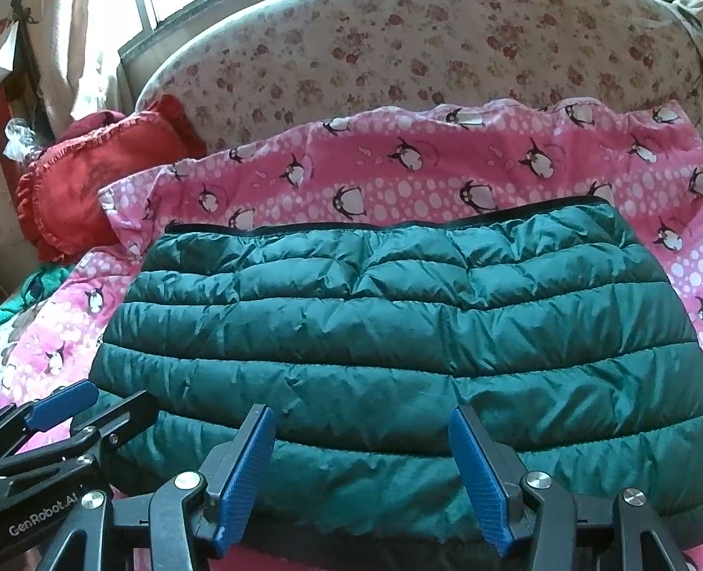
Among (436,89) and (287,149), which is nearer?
(436,89)

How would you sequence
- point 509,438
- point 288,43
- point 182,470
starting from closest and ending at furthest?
point 509,438 → point 182,470 → point 288,43

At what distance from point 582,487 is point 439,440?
0.074 meters

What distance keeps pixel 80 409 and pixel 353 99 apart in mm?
545

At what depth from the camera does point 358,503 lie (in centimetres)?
13.1

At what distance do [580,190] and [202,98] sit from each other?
712 millimetres

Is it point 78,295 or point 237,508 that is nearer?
point 237,508

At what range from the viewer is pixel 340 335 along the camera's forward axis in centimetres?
17.7

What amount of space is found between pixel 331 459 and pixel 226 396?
0.230ft

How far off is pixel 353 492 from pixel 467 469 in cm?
6.6

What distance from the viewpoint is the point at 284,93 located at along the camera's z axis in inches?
21.73

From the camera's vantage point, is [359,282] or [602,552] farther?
[359,282]

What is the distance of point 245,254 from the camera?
11.06 inches

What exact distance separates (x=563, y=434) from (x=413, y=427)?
7.4 cm

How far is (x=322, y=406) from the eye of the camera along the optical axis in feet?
0.519

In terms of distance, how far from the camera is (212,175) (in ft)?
1.854

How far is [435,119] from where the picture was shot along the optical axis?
0.444 metres

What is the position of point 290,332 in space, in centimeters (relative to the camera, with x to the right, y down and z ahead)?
(-3.3, 2.6, 18.6)

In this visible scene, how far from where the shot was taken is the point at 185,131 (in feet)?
2.116

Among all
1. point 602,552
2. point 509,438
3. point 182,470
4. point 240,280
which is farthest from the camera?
point 240,280

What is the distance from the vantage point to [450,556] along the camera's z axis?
0.114 m

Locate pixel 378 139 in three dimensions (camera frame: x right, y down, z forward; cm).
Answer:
(3.8, -21.6, 47.8)

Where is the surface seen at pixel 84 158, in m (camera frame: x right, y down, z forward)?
(-0.552, -0.283, 0.531)
